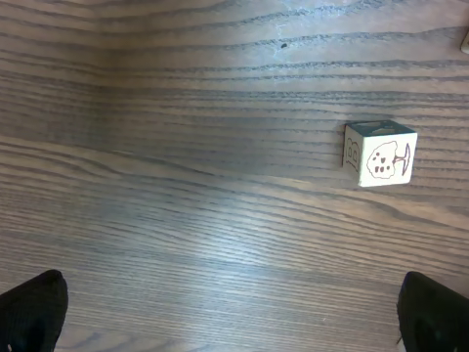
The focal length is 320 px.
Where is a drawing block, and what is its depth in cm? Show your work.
Position in the image: (379, 141)
Edges: (344, 153), (413, 153)
Size in the image = 413 - 344 = 69 px
True size ~ 3.8 cm
Distance from the camera = focal length * true size / size in the image = 320 * 3.8 / 69 = 17.6 cm
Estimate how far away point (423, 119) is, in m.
0.199
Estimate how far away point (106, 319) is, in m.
0.258
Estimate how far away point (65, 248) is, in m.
0.230
